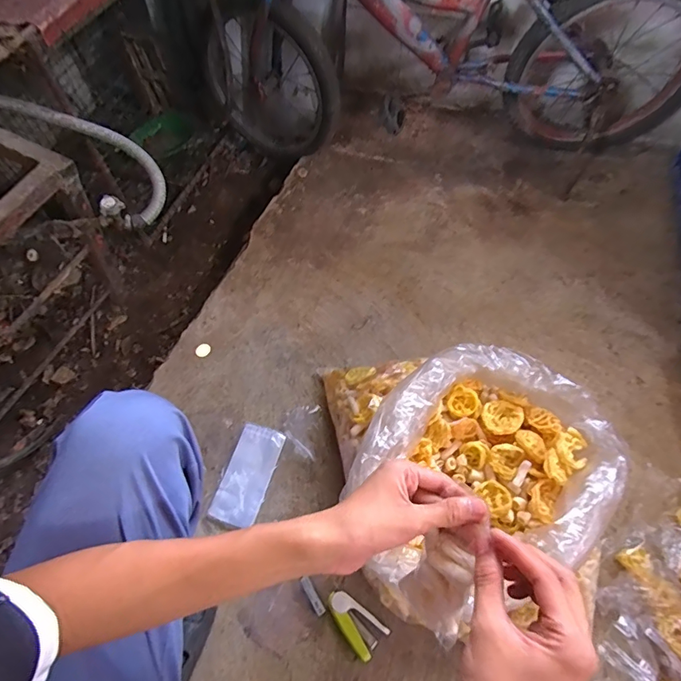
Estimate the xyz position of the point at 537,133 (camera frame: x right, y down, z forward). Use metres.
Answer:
(0.453, -0.476, 1.038)

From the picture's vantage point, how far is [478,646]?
0.294m

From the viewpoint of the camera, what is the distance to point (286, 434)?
0.729m

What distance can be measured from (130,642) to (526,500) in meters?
0.475

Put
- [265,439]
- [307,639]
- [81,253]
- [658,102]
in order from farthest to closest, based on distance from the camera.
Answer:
1. [658,102]
2. [81,253]
3. [265,439]
4. [307,639]

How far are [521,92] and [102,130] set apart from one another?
32.16 inches

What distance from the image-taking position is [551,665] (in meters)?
0.275

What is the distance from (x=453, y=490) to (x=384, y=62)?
1141 millimetres

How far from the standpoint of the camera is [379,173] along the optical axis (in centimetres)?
106.0

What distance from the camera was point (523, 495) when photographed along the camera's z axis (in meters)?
0.590

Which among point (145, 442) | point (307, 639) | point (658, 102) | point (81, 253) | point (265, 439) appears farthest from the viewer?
point (658, 102)

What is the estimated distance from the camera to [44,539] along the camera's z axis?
1.193 ft

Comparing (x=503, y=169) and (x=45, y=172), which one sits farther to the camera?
(x=503, y=169)

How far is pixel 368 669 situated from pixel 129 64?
1438mm

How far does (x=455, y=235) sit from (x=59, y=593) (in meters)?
0.880

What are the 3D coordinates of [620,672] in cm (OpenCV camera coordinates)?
(35.7, 42.4, 57.5)

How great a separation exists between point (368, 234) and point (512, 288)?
31.5cm

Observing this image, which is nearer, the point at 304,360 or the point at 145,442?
the point at 145,442

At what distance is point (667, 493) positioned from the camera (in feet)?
2.194

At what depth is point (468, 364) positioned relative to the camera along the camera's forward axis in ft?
2.093

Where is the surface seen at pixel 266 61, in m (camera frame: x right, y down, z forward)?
(-0.163, -0.610, 0.971)

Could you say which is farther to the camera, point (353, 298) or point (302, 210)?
point (302, 210)

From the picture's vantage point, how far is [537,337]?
0.821m
